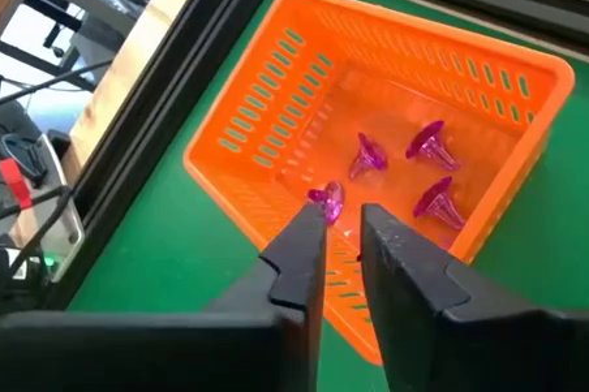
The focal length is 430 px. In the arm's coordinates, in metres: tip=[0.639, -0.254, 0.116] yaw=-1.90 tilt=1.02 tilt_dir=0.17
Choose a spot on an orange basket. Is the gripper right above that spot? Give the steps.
Orange basket: pixel (286, 78)
Going straight down, the gripper lands at: (483, 286)
Offset right in the picture ≈ -0.075 m
Offset up in the picture ≈ 0.117 m
Picture right, in the arm's axes = (cos(yaw), sin(yaw)) = (cos(-1.90), sin(-1.90)) = (-0.323, -0.946)
Picture up, in the arm's axes = (-sin(yaw), cos(yaw)) = (0.946, -0.323)
Move = offset right × picture right + offset up × picture up = -0.075 × (-0.323, -0.946) + 0.117 × (0.946, -0.323) = (0.135, 0.033) m
Goal = tip + move = (0.639, -0.254) + (0.135, 0.033) = (0.774, -0.221) m
Distance to move = √(0.135² + 0.033²) = 0.139 m
Lined up (within 0.02 m)? 0.139 ≥ 0.02, so no
